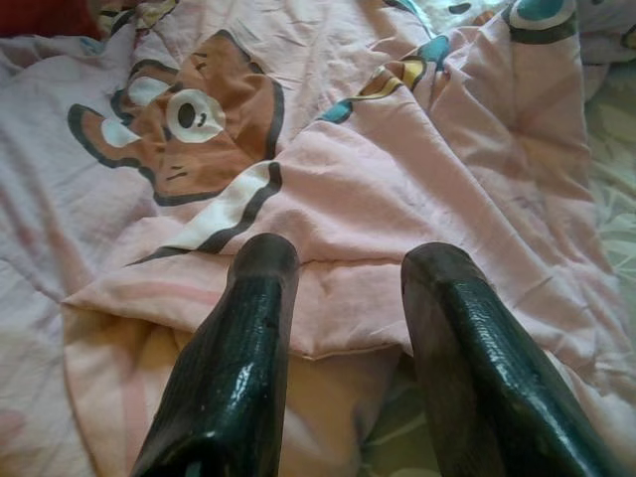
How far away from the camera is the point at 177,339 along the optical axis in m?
0.210

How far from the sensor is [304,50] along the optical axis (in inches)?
15.75

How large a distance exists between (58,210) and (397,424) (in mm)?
253

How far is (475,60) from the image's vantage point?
28.0 centimetres

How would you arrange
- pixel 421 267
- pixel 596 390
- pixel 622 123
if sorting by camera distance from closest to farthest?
pixel 421 267 → pixel 596 390 → pixel 622 123

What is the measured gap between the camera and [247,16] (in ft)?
1.396

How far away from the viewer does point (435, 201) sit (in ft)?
0.851

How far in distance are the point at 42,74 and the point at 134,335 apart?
1.045 feet

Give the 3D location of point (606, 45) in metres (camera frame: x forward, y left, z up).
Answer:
(0.323, -0.239, 0.161)

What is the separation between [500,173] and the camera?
0.894 ft

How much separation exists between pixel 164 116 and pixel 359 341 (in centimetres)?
28.2

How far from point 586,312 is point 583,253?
49 mm

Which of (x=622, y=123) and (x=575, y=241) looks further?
(x=622, y=123)

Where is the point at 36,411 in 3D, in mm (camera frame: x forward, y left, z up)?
(179, 127, -78)

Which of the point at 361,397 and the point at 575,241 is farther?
the point at 575,241

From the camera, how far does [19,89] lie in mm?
335

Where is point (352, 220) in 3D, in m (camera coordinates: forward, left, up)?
(0.227, -0.020, 0.011)

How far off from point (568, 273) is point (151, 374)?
25.0 centimetres

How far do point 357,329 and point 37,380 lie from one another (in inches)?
6.00

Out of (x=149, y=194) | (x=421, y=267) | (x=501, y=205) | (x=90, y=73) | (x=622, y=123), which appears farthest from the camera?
(x=90, y=73)

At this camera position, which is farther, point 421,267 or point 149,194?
point 149,194

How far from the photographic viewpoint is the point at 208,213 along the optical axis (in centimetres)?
25.4

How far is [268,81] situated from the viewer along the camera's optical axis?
1.230ft
